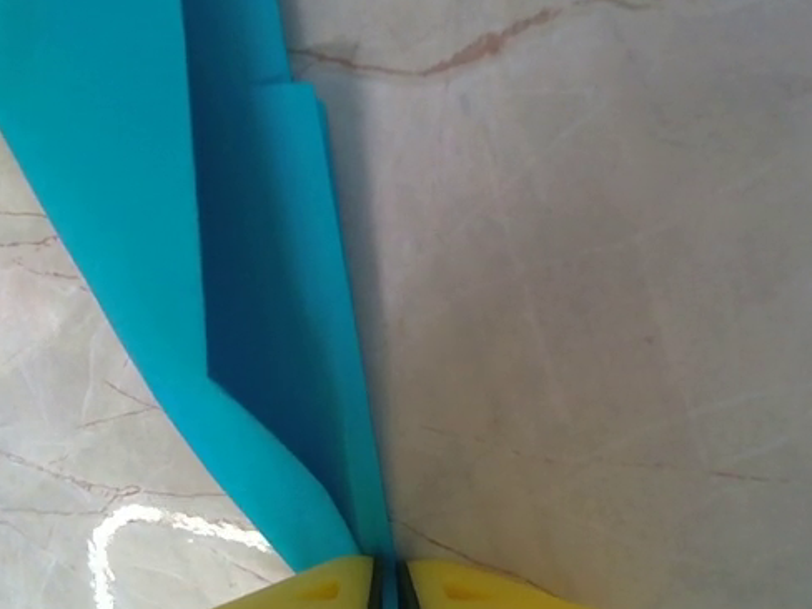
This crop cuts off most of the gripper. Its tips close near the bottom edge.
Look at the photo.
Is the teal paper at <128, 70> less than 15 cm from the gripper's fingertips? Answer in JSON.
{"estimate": true}
